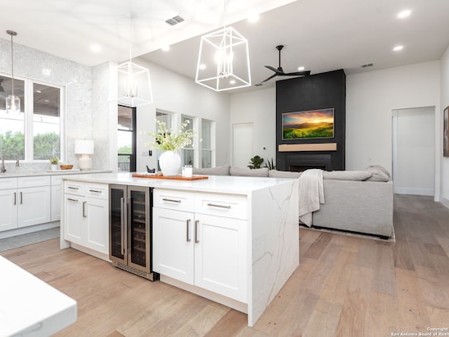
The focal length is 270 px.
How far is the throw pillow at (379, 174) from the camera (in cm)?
352.0
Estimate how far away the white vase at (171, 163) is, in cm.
277.3
